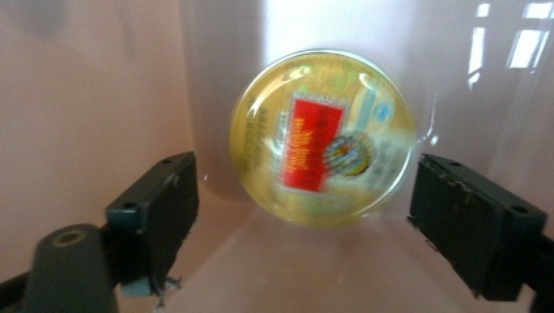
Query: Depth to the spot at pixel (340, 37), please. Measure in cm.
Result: 11.4cm
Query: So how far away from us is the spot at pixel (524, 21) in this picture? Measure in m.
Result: 0.102m
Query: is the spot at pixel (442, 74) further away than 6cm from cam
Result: yes
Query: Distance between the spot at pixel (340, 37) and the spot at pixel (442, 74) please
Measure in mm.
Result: 44mm
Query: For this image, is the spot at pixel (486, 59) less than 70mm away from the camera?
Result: no
